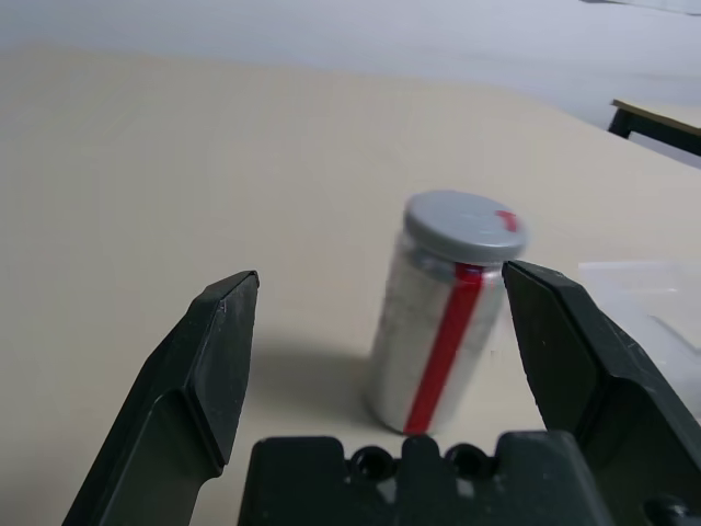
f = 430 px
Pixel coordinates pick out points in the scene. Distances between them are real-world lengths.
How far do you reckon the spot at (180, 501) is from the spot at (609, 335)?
Close to 8.9 centimeters.
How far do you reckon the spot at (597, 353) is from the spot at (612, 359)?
Close to 0.3 centimeters.
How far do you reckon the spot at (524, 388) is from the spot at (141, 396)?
Close to 23.6 centimeters.
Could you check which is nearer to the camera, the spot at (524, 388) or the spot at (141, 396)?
Closer: the spot at (141, 396)
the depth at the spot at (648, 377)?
The depth is 7.4 centimeters.
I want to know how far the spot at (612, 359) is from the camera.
Roughly 7.8 centimeters from the viewpoint.
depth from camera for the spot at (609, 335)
8.4 centimeters.
